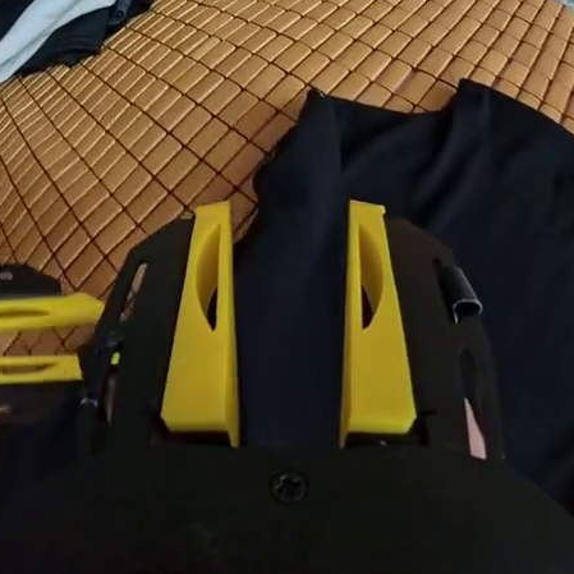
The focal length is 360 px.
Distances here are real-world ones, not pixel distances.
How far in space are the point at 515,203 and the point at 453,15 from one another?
0.878 ft

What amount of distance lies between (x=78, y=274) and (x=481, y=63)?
0.47m

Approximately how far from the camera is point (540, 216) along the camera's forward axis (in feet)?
0.80

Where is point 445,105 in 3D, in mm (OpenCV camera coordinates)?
(158, -172, 300)

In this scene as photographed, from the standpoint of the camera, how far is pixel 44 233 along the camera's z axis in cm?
33.2

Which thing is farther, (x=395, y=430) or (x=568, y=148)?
(x=568, y=148)

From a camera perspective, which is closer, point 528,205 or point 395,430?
point 395,430

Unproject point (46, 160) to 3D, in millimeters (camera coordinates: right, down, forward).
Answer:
(-292, -138, 357)

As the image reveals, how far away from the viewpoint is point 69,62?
1.278 feet

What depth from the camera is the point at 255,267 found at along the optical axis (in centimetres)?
27.2

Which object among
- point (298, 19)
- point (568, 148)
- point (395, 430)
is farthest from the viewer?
point (298, 19)

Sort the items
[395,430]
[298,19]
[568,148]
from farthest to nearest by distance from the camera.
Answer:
[298,19] → [568,148] → [395,430]

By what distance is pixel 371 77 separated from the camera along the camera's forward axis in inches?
12.54

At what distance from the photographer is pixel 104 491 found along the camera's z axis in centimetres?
5.0

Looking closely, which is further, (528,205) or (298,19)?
(298,19)

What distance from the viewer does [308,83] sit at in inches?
12.97

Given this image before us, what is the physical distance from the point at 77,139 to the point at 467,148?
41.7 cm

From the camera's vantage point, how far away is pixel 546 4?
0.990 feet

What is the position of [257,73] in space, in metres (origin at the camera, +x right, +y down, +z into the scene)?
(-0.033, -0.229, 0.341)

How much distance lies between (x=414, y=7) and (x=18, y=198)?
1.784 feet

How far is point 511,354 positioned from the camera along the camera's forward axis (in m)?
0.23

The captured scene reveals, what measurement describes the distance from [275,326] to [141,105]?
0.963 feet

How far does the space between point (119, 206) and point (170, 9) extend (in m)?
0.32
